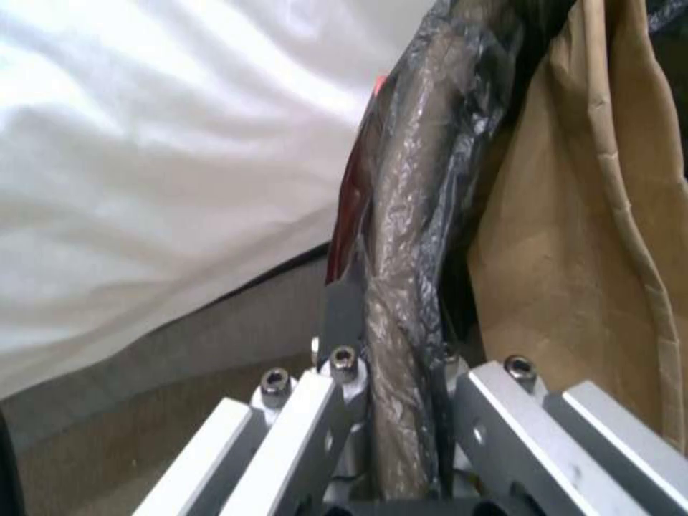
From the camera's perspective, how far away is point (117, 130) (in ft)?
0.819

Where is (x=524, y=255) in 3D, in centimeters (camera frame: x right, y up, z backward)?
(8.2, 0.2, -15.8)

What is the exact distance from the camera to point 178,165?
0.912ft

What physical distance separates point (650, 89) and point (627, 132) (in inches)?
0.47

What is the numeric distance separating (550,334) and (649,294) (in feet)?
0.122

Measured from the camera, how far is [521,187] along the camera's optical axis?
0.155m

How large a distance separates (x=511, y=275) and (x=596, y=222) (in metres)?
0.037

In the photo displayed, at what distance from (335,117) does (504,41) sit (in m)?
0.188

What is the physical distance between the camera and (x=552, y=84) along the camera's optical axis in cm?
14.1

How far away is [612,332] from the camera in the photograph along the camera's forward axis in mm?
143

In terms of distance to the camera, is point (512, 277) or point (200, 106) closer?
point (512, 277)

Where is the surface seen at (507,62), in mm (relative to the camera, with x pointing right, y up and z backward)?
(59, 53, -125)

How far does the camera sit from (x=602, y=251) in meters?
0.141

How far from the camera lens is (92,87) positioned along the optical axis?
233 mm

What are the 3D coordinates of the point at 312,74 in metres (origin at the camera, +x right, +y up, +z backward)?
(-0.025, 0.110, -0.275)

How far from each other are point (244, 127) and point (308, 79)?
5.9 centimetres

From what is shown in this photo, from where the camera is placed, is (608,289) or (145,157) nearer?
(608,289)

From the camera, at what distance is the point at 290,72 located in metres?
0.269

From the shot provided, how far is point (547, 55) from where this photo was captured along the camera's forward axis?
13.9 centimetres

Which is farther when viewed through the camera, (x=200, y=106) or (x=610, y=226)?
(x=200, y=106)
